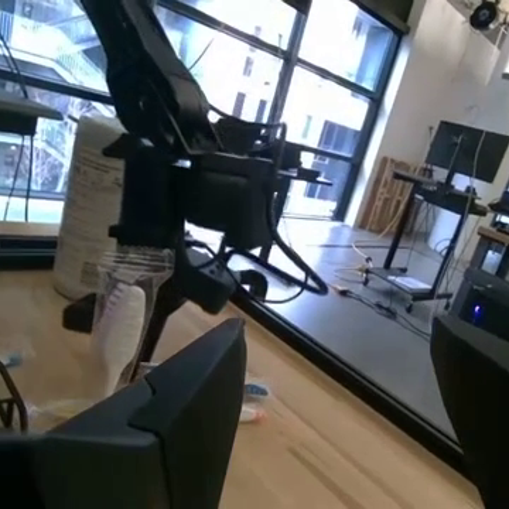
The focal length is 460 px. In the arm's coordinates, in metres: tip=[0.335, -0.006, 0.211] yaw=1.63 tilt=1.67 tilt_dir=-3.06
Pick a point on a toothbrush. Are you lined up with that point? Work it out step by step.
Toothbrush: pixel (119, 327)
Going straight down, the gripper lands: below the image
Gap right in the image ≈ -0.119 m
Gap up in the image ≈ 0.206 m
Image right, in the arm's axes = (cos(yaw), sin(yaw)) = (cos(1.63), sin(1.63)) = (-0.059, 0.998)
Image up, in the arm's axes = (-sin(yaw), cos(yaw)) = (-0.998, -0.059)
Move = gap right * image right + gap up * image up = -0.119 * (-0.059, 0.998) + 0.206 * (-0.998, -0.059) = (-0.199, -0.131) m
Goal = tip + move = (0.335, -0.006) + (-0.199, -0.131) = (0.136, -0.137) m
Length of the move = sqrt((-0.199)^2 + (-0.131)^2) = 0.238 m
Lined up (within 0.02 m)? 0.238 >= 0.02, so no
